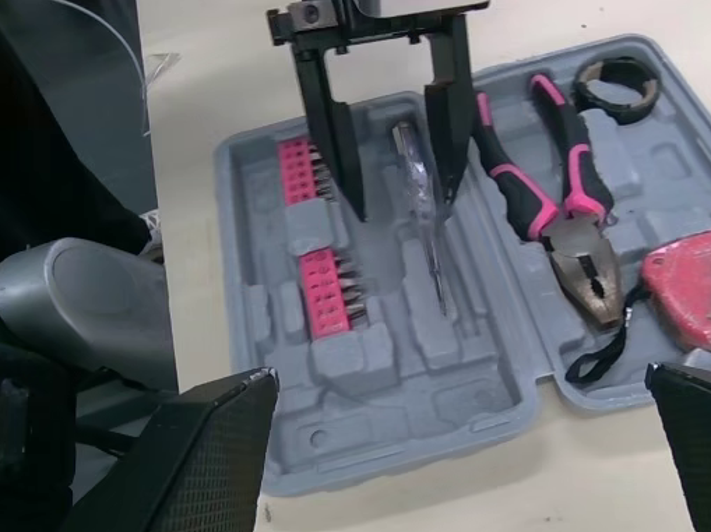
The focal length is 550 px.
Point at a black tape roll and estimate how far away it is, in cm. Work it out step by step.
Location: (629, 71)
Edge pixels: (578, 73), (656, 102)
Apparent size = √((656 - 578)² + (102 - 73)²) = 83 px
True size ≈ 4.4 cm
Distance from the camera = focal length × true size / apparent size = 550 × 4.4 / 83 = 29.2 cm
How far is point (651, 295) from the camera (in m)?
0.235
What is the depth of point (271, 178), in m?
0.297
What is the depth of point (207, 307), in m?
0.270
